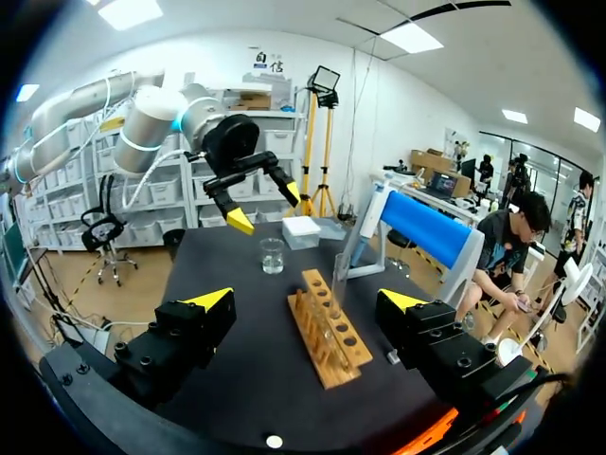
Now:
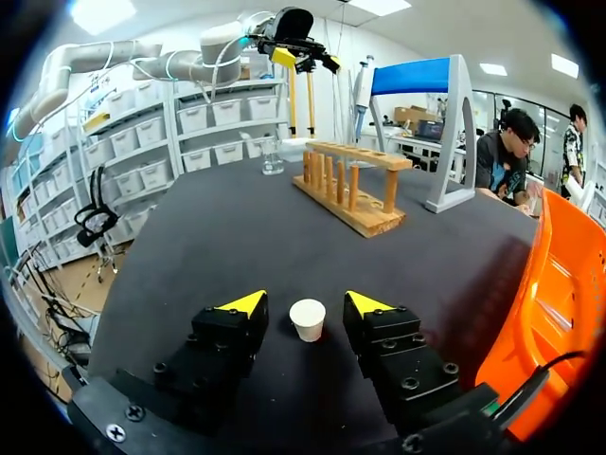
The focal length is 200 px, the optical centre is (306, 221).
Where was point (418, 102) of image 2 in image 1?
[436, 145]
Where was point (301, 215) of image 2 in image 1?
[285, 354]
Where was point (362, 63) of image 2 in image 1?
[376, 185]
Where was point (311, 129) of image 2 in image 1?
[324, 168]
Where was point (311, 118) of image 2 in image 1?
[326, 158]
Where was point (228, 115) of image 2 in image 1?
hidden
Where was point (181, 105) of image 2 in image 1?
hidden
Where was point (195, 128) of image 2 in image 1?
hidden
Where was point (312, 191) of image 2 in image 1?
[299, 323]
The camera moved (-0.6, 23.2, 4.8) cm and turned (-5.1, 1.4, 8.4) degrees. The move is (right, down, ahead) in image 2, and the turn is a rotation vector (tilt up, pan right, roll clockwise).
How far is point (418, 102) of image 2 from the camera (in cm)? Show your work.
In image 1: (436, 145)
Lens distortion: too large to triangulate
Depth ≈ 304.5 cm
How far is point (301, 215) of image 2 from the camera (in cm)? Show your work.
In image 1: (285, 354)
Lens distortion: too large to triangulate
Depth ≈ 28.4 cm
